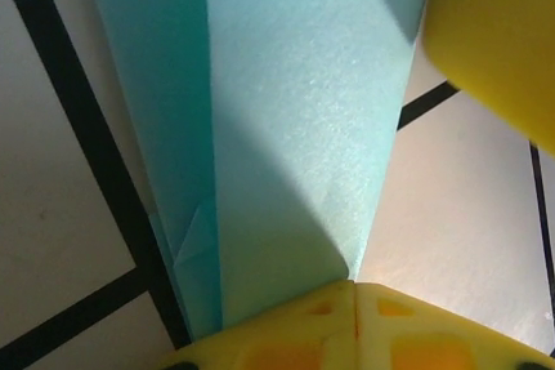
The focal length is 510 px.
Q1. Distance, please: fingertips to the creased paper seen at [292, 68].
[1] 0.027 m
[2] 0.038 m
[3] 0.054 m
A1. 3

